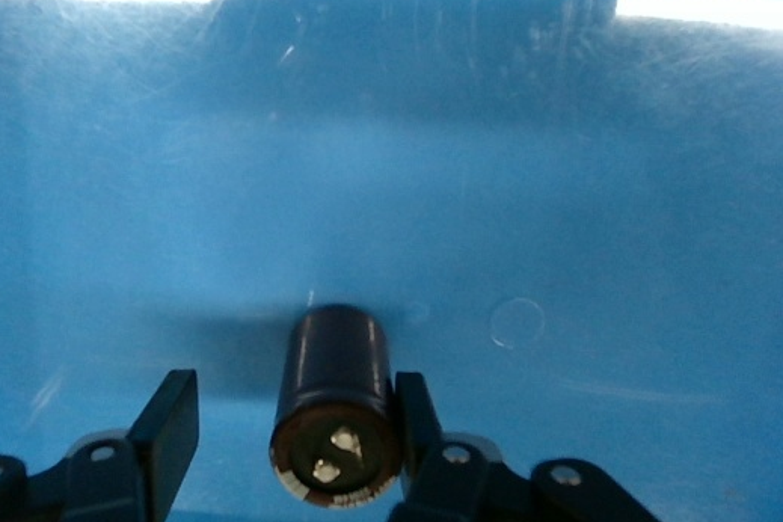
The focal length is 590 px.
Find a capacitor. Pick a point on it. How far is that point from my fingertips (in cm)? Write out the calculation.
Where the fingertips would meet: pixel (293, 422), depth ≈ 16.4 cm
Capacitor: pixel (335, 400), depth ≈ 13.0 cm
Ahead = object depth − fingertip depth = 13.0 − 16.4 = -3.4 cm
Right of the fingertips ≈ 1.1 cm
Down from the fingertips ≈ -1.8 cm
Distance = √(ahead² + right² + down²) = √((-3.4)² + 1.1² + (-1.8)²) = 4.0 cm
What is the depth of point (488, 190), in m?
0.160
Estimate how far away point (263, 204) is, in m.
0.163
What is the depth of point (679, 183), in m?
0.159
